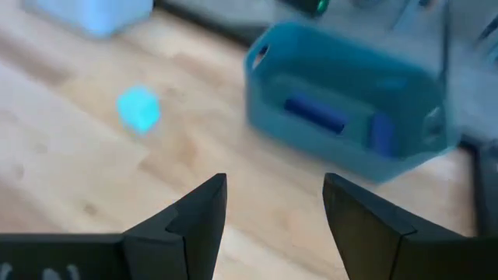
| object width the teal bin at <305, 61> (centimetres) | 20 |
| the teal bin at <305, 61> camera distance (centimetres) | 33 |
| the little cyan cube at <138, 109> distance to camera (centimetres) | 25 |
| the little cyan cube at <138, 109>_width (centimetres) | 4 |
